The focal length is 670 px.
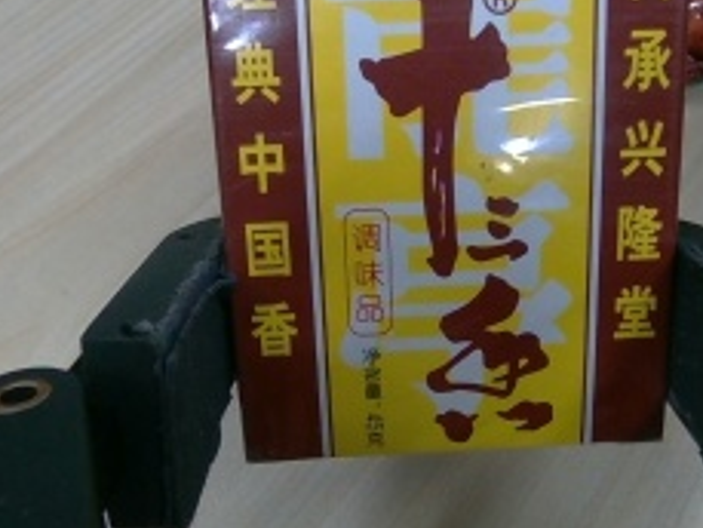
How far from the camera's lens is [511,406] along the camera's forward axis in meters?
0.086

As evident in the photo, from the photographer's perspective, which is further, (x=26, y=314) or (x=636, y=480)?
(x=26, y=314)

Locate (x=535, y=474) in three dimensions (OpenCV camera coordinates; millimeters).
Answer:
(39, 44, 142)

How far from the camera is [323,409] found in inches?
3.47

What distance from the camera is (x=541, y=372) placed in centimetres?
8.5

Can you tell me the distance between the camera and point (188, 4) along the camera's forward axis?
0.235 meters

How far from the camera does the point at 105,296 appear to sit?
0.589 feet

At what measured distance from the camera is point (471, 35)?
0.248 ft

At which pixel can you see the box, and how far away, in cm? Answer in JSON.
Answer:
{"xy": [446, 161], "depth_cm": 7.9}

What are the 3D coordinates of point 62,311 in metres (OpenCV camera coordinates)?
(-0.075, 0.012, 0.180)

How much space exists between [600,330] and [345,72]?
0.045m

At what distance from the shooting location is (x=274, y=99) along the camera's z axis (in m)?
0.079

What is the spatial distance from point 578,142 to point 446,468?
90 mm

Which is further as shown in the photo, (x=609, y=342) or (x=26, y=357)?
(x=26, y=357)

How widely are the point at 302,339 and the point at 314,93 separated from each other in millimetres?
31

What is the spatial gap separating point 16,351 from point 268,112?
129mm

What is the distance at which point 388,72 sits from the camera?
77mm

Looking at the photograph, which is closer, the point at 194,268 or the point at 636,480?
the point at 194,268
